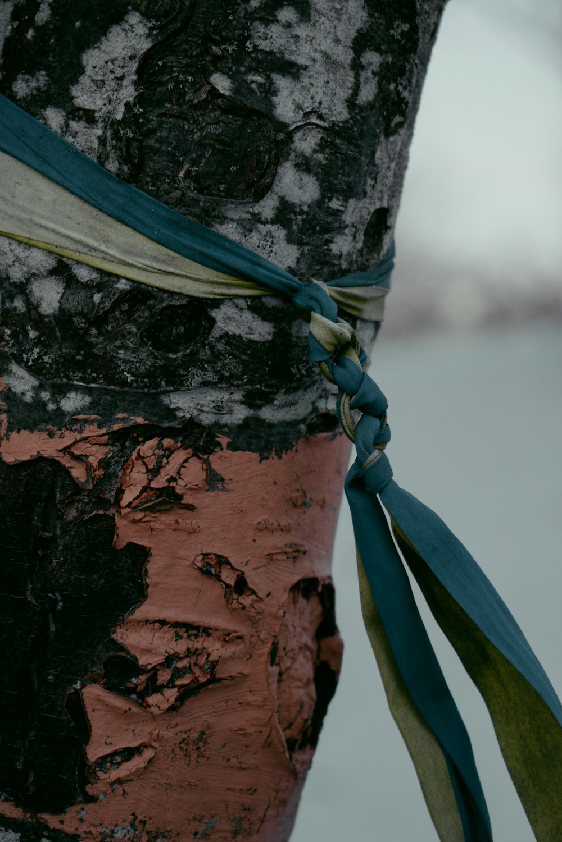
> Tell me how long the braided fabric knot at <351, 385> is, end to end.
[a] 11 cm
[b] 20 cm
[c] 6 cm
[a]
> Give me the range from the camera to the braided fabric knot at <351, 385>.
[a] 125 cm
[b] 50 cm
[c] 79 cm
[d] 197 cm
[c]
